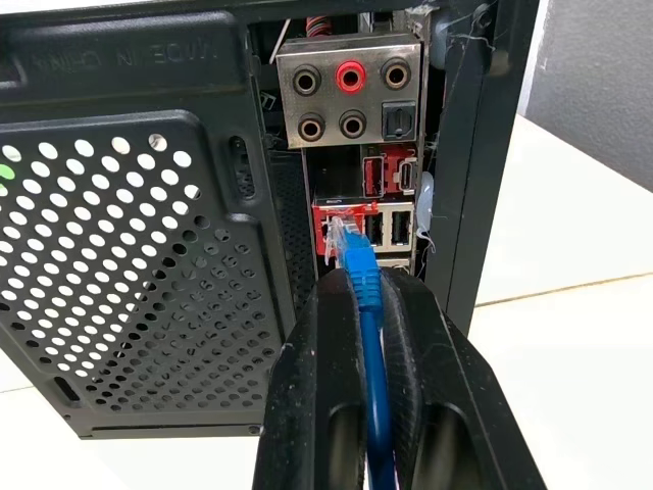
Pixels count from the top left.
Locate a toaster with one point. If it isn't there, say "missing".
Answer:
missing
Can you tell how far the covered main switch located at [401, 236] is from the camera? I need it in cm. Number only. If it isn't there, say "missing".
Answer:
missing
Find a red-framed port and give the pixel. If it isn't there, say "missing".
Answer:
[319, 232]
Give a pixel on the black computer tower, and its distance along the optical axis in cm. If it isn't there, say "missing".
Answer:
[122, 234], 13 cm
